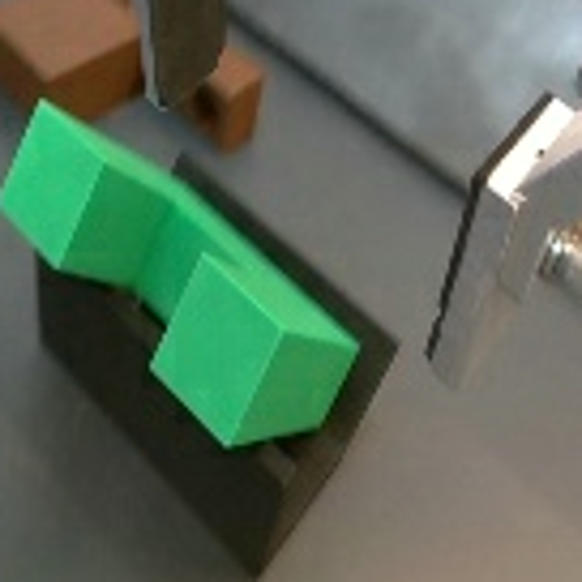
Distance of point [391, 434] from the lens, in millimeters?
Answer: 295 millimetres.
Checking: how far is point [417, 532] from my camera right now, in millimeters?
Answer: 269 millimetres.
What is the distance between the camera and point [524, 361], in millimeters?
Answer: 341 millimetres.
